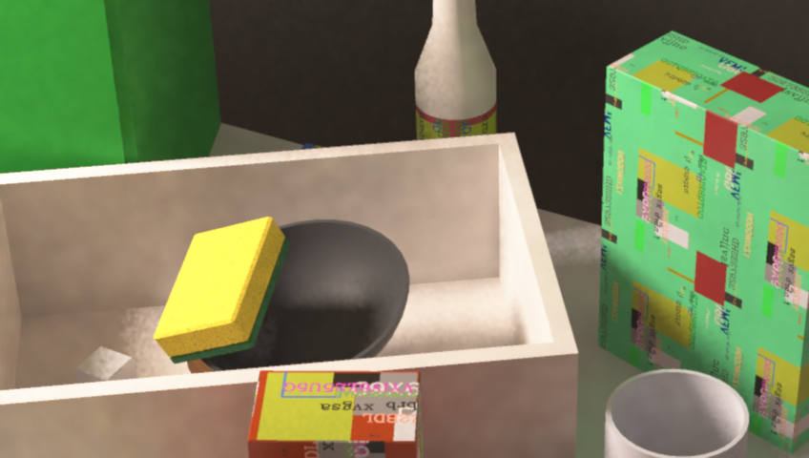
> What's the camera's distance to the sponge at pixel (222, 291)?
(1) 0.61 m
(2) 1.26 m
(2) 1.26 m
> Tell me how far into the scene the spot at pixel (145, 364) sits, measured from the camera.
(1) 1.38 m
(2) 0.54 m
(3) 0.86 m
(1) 1.38 m
> Need the closer of the spot at pixel (788, 68) and the spot at pixel (806, 449) to the camera.
(1) the spot at pixel (806, 449)
(2) the spot at pixel (788, 68)
(1) the spot at pixel (806, 449)
> What is the depth value of the spot at pixel (298, 255)?
(1) 9.24 m
(2) 2.57 m
(3) 1.36 m
(4) 4.88 m
(3) 1.36 m
> Checking: how far is the spot at pixel (169, 379) from my camera right now?
(1) 1.18 m
(2) 1.94 m
(3) 0.71 m
(1) 1.18 m
> Estimate how far from the lens the spot at pixel (148, 59) is.
(1) 1.40 m
(2) 2.96 m
(3) 0.66 m
(4) 6.24 m
(1) 1.40 m
> Could you work out the distance between the sponge at pixel (222, 291) and the spot at pixel (788, 68)?
(1) 1.17 m
(2) 0.62 m
(2) 0.62 m
